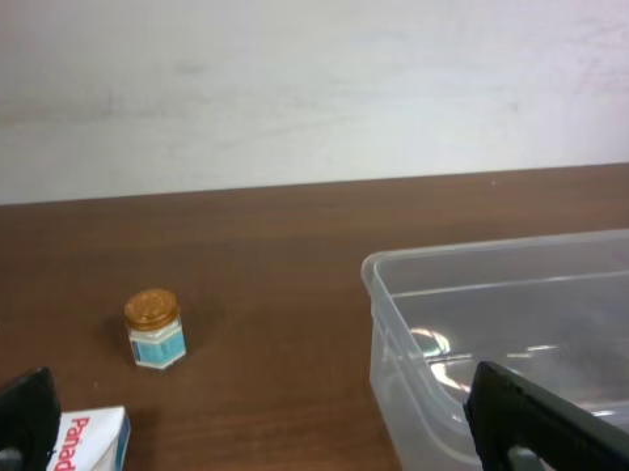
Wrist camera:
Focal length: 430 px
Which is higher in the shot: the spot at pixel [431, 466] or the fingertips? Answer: the fingertips
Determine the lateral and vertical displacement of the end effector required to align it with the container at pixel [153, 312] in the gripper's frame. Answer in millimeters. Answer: 81 to the left, 112 down
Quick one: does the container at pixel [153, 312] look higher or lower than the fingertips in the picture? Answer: higher
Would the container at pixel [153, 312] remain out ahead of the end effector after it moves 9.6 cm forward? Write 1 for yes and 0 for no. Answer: 1
